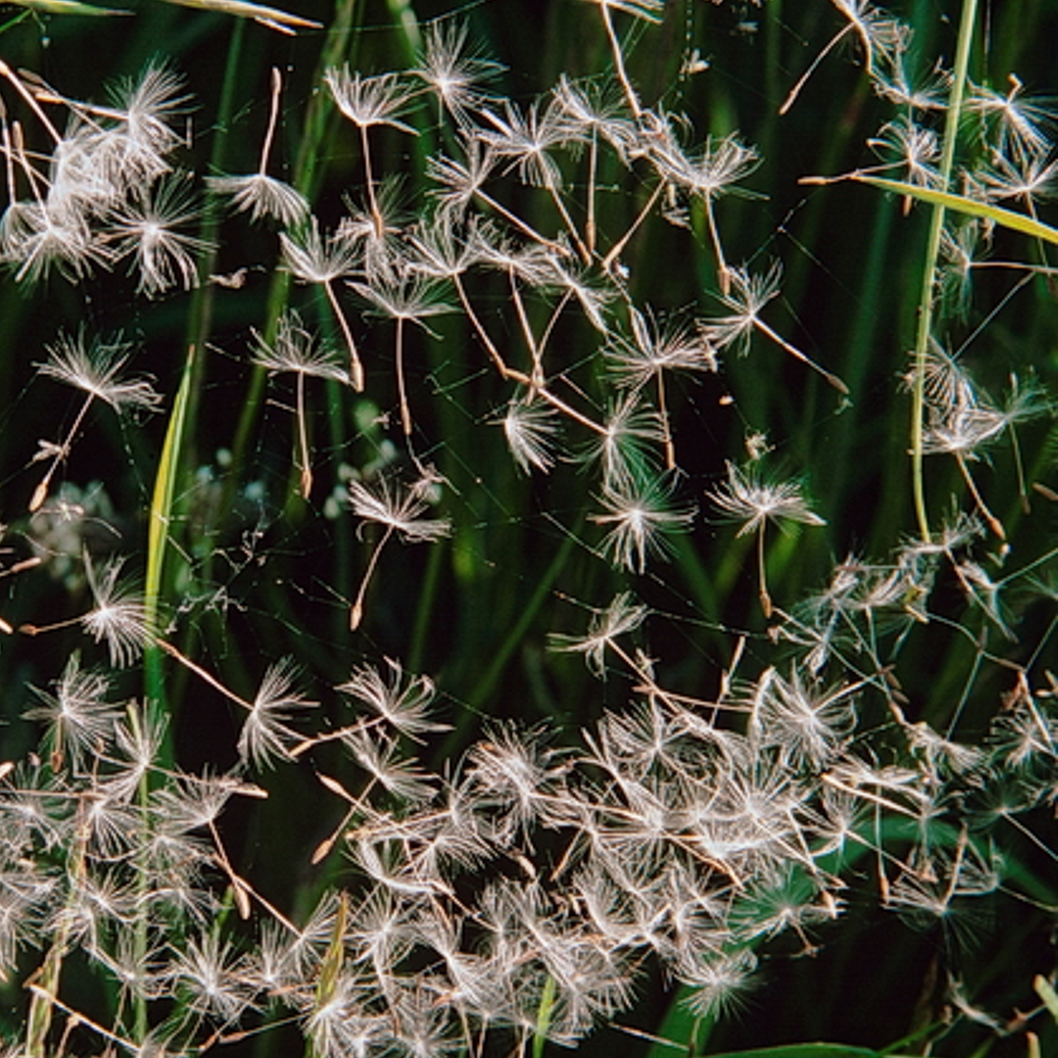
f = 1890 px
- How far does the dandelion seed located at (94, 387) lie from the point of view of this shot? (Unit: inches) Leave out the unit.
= 5.9
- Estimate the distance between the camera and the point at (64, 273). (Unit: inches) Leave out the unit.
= 6.0
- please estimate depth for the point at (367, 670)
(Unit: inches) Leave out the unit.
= 6.1
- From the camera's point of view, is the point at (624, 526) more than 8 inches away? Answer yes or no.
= no
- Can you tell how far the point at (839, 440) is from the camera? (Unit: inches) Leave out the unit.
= 6.2
